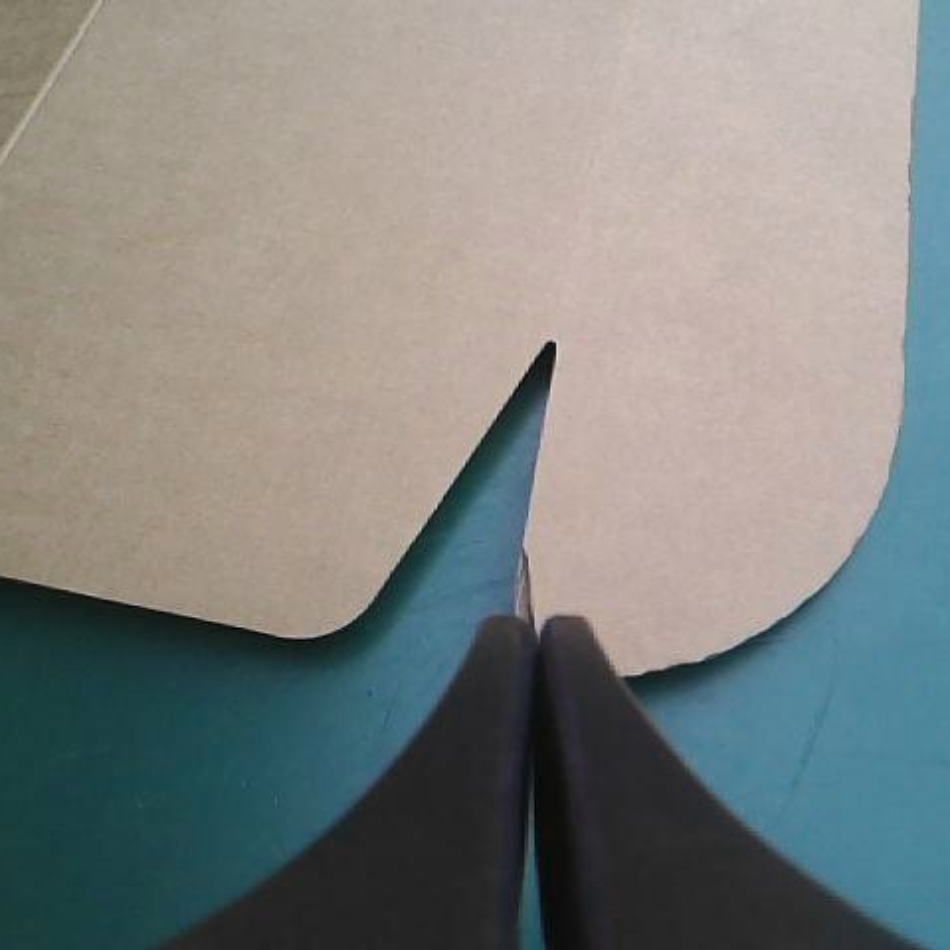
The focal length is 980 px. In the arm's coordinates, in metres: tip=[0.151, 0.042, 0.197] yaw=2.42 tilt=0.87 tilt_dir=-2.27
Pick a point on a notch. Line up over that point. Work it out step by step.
Notch: at (543, 357)
Where the gripper would land: (538, 820)
Error right in the picture ≈ 0.000 m
Error up in the picture ≈ 0.125 m
Picture right, in the arm's axes = (cos(yaw), sin(yaw)) = (cos(2.42), sin(2.42)) = (-0.751, 0.661)
Picture up, in the arm's axes = (-sin(yaw), cos(yaw)) = (-0.661, -0.751)
Move = error right × picture right + error up × picture up = 0.000 × (-0.751, 0.661) + 0.125 × (-0.661, -0.751) = (-0.083, -0.094) m
Target = tip + move = (0.151, 0.042) + (-0.083, -0.094) = (0.068, -0.052) m
Length of the move = √((-0.083)² + (-0.094)²) = 0.125 m
Lined up before the move (within 0.02 m)? 0.125 ≥ 0.02, so no
